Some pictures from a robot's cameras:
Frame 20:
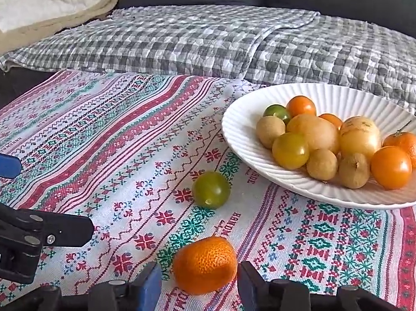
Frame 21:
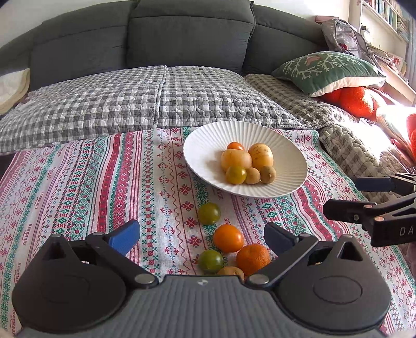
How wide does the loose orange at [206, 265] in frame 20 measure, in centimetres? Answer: To grasp the loose orange at [206, 265] in frame 20, the gripper must open about 3.7 centimetres.
